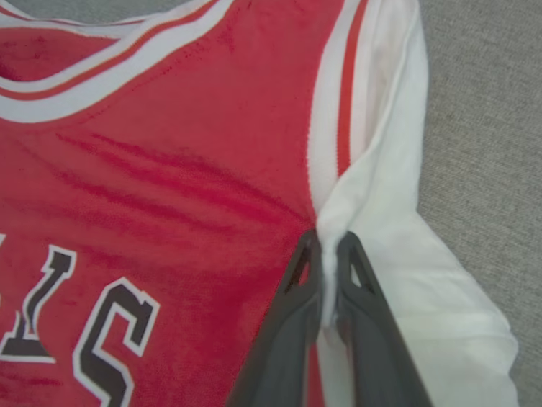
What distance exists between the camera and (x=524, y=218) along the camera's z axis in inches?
4.83

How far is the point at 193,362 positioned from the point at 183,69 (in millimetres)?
114

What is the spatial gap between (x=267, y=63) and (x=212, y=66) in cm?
2.4

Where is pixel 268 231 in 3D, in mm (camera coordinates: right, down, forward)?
(-1, 10, 125)

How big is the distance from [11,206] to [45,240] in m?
0.024

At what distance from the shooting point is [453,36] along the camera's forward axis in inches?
5.78

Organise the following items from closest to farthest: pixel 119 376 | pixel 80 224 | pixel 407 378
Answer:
pixel 407 378 → pixel 119 376 → pixel 80 224

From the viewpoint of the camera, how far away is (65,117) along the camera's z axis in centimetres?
16.2

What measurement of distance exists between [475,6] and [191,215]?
155 millimetres

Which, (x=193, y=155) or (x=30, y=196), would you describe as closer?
(x=193, y=155)

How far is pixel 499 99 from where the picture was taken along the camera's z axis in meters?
0.136

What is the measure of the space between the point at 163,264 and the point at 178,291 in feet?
0.038

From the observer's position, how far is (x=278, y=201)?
12.3cm

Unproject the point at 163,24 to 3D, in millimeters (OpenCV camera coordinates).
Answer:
(-46, -78, 160)

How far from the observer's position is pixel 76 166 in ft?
0.510

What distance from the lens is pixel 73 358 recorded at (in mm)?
136

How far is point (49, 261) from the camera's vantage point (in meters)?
0.148

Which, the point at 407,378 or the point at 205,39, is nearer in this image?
the point at 407,378

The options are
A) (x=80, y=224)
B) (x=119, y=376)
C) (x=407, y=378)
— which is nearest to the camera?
(x=407, y=378)

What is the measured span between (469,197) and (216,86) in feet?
0.358

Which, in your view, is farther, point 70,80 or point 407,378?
point 70,80

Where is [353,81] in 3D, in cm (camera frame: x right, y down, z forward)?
(2.7, -4.0, 11.3)

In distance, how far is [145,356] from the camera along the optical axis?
0.130 meters
